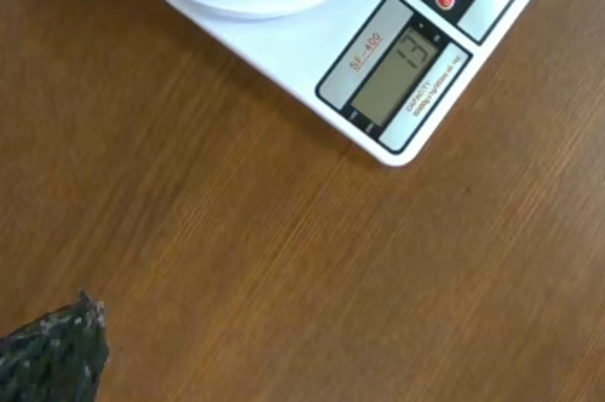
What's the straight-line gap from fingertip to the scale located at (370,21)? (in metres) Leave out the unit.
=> 0.218
